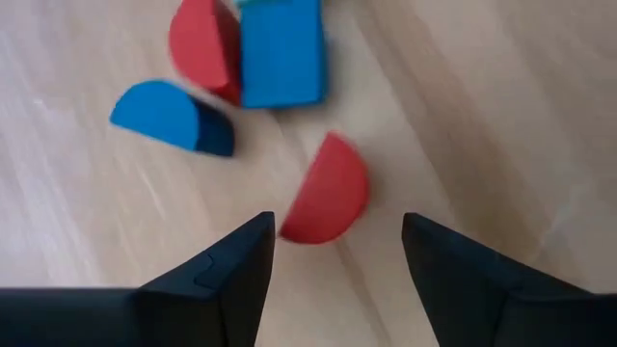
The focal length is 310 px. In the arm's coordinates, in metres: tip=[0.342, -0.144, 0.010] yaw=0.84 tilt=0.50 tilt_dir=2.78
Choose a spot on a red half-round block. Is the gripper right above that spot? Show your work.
Red half-round block: at (326, 193)
Going straight down, the gripper lands at: (340, 231)
Offset right in the picture ≈ -0.004 m
Offset up in the picture ≈ 0.013 m
Picture right, in the arm's axes = (cos(yaw), sin(yaw)) = (cos(0.84), sin(0.84)) = (0.667, 0.745)
Picture up, in the arm's axes = (-sin(yaw), cos(yaw)) = (-0.745, 0.667)
Move = offset right * picture right + offset up * picture up = -0.004 * (0.667, 0.745) + 0.013 * (-0.745, 0.667) = (-0.012, 0.006) m
New position = tip + move = (0.342, -0.144) + (-0.012, 0.006) = (0.330, -0.138) m
Distance to move = sqrt((-0.012)^2 + 0.006^2) = 0.013 m
Lined up (within 0.02 m)? 0.013 < 0.02, so yes
